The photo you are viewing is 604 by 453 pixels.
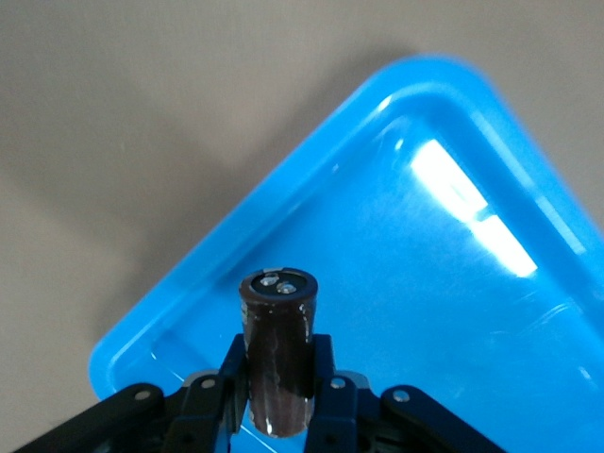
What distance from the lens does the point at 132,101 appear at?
0.611ft

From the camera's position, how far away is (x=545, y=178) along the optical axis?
15.5 cm

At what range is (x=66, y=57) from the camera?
0.180 m

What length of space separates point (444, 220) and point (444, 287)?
40mm

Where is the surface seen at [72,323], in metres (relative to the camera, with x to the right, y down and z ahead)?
(-0.150, 0.060, 0.233)

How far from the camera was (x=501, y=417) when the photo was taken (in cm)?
23.5

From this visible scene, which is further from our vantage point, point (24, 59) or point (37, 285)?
point (37, 285)

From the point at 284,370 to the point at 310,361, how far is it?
1.1 centimetres

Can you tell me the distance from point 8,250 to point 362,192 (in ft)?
0.695

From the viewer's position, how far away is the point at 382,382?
231mm

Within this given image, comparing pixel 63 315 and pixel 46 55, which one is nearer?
pixel 46 55

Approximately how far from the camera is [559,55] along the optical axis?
0.566ft

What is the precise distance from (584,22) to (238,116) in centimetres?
16.8

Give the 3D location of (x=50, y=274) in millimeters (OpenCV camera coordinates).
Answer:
(-156, 27, 222)

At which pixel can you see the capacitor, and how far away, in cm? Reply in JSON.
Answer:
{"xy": [278, 354], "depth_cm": 12.8}

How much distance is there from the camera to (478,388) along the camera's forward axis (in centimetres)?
22.9

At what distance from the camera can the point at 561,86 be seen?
0.580 ft

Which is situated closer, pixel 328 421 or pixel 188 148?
pixel 328 421
